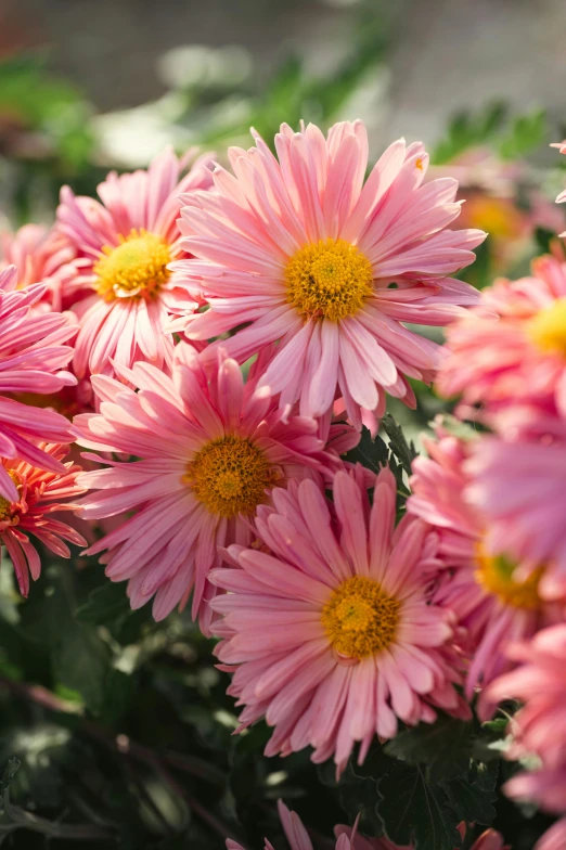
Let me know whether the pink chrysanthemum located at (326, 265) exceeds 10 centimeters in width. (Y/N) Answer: N
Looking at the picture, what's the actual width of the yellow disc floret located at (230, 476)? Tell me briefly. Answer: 1.9 centimeters or so.
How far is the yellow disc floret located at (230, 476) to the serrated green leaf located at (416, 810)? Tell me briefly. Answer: Roughly 7.7 centimeters.
